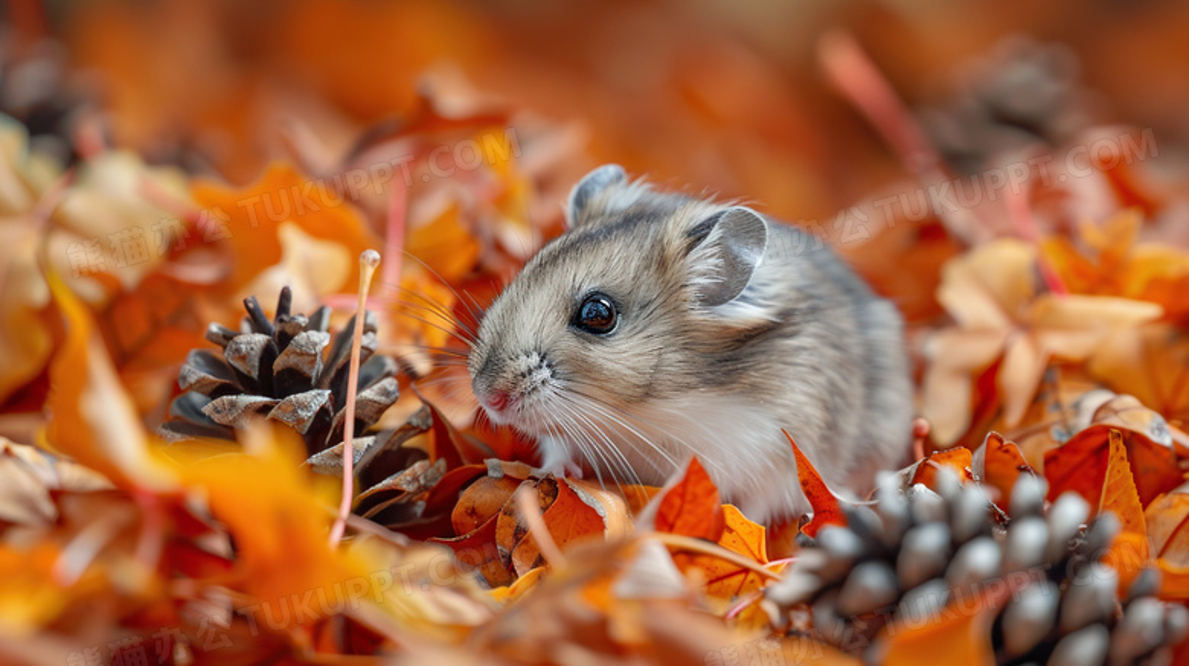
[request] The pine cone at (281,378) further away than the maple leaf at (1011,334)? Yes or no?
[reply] No.
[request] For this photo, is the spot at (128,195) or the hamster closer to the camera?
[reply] The hamster.
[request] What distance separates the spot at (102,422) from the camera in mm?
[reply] 206mm.
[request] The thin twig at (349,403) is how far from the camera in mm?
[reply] 246mm.
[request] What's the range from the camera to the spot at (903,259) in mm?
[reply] 354mm.
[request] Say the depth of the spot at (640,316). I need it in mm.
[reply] 275mm.
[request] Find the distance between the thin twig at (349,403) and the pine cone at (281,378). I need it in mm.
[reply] 14mm.
